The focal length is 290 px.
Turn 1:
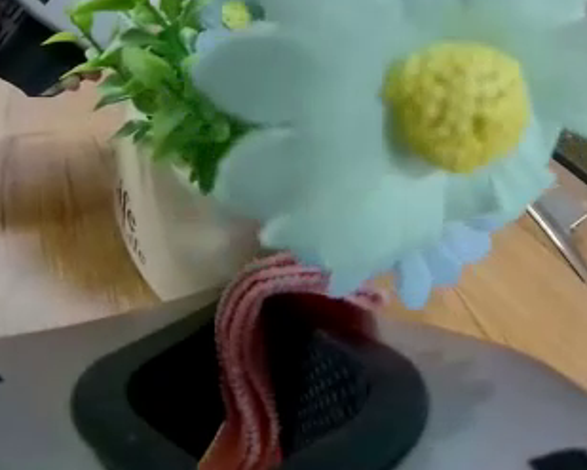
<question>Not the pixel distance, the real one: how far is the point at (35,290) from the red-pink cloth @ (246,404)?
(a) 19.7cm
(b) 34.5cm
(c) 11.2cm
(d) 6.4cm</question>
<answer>c</answer>
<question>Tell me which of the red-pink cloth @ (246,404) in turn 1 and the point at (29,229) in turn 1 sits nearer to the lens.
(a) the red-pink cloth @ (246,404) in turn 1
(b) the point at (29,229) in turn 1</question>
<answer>a</answer>
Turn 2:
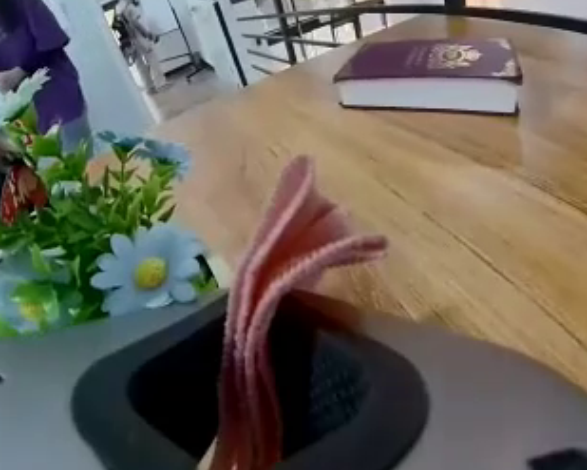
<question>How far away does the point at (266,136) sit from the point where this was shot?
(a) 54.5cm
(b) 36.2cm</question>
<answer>b</answer>
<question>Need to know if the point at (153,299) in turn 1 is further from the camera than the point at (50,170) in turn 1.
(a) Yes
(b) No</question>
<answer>b</answer>
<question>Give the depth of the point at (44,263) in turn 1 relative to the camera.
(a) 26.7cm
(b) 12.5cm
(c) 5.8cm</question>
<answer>b</answer>
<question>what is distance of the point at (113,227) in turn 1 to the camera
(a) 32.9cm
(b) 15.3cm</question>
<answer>b</answer>
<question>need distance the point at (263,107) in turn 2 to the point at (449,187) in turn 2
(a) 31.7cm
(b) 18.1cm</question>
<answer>a</answer>
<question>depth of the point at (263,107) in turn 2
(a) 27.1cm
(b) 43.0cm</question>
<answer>b</answer>
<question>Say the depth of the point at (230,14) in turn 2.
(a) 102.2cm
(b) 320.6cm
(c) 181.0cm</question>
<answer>c</answer>
